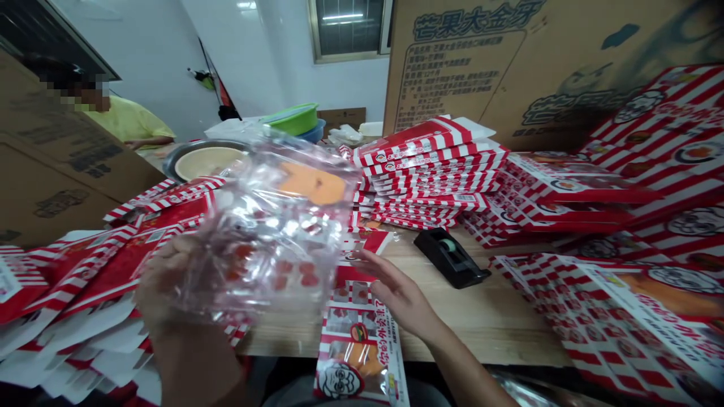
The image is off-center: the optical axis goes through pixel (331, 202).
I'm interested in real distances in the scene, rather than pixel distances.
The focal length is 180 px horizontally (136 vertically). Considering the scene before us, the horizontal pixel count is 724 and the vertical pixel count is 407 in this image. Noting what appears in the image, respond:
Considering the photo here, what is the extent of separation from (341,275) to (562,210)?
429 mm

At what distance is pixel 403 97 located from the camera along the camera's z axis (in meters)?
0.349

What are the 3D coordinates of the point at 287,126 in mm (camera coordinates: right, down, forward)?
(-183, -417, 738)

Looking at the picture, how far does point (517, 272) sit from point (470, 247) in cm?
9.4

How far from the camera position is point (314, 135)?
0.844 meters

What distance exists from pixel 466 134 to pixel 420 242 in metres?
0.316

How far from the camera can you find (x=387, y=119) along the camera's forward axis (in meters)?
0.389

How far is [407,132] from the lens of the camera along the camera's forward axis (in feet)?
1.238

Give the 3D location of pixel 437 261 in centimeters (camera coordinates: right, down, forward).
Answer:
(23.7, 17.9, 40.0)

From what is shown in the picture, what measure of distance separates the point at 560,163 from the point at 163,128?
6.161ft

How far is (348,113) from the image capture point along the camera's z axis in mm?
1799

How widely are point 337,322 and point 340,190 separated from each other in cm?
31.7

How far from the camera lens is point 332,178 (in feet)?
0.727

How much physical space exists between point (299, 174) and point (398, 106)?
32.1cm

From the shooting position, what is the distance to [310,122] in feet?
2.586

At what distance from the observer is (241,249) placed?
0.165 m

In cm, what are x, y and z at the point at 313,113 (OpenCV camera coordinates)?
(-7.9, -51.8, 78.4)

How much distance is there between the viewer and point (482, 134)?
28.7 centimetres
